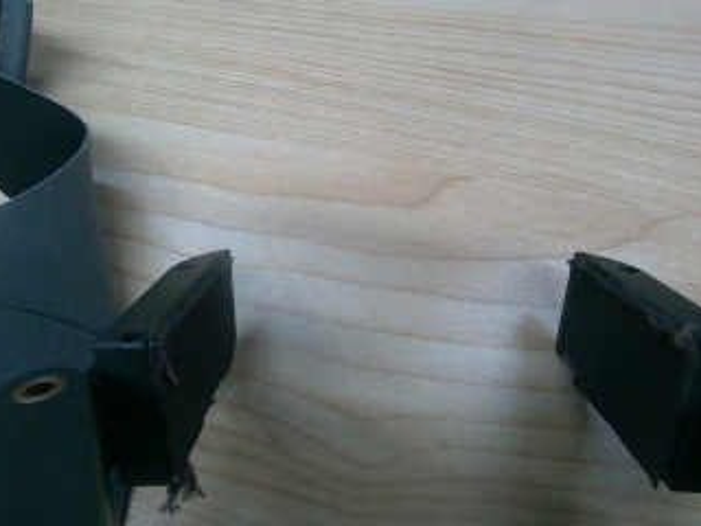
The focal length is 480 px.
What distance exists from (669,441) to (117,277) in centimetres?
11.7

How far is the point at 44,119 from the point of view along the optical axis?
0.118 metres

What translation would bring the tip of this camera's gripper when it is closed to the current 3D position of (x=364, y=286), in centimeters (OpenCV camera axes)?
(-0.5, -0.1, 0.4)

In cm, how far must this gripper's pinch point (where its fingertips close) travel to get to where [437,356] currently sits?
1.9

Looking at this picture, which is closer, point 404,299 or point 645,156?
point 404,299

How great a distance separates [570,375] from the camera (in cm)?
10.6

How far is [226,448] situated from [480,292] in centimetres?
6.8

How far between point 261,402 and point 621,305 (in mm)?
73

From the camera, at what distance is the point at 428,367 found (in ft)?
0.353

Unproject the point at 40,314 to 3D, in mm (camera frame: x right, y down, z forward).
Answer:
(-64, 11, 97)

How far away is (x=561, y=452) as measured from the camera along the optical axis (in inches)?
3.91

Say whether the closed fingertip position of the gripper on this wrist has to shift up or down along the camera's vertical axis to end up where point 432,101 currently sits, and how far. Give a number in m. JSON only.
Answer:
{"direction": "up", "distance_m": 0.055}

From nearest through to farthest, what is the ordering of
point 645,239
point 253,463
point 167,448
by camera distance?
point 167,448 → point 253,463 → point 645,239

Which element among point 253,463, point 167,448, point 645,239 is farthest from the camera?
point 645,239

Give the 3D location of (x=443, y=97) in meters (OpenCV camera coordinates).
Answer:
(0.028, -0.050, 0.145)

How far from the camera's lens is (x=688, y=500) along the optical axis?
0.085 meters

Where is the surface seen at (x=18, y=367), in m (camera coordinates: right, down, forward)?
(-0.065, 0.020, 0.093)

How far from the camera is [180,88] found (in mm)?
146

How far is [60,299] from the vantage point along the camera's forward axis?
100mm

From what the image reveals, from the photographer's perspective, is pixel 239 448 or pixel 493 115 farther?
pixel 493 115

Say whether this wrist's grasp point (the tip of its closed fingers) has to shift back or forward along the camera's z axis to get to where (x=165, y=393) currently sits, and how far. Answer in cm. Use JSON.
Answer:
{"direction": "back", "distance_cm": 4.8}

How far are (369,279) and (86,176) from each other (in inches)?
2.76

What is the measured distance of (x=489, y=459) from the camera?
99 millimetres

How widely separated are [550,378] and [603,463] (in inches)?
0.76

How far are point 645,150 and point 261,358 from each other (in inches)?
4.77

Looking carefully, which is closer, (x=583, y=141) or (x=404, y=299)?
(x=404, y=299)

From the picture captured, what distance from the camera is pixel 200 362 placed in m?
0.078
